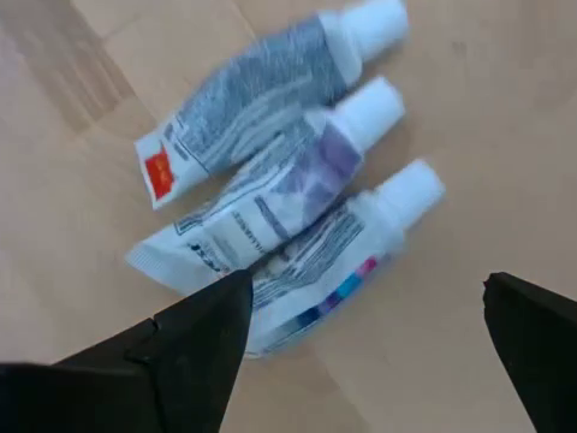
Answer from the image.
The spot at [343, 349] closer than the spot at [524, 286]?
no
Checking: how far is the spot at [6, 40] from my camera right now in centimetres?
15.2 cm
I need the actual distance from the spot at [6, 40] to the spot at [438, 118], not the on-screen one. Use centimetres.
16.0 cm
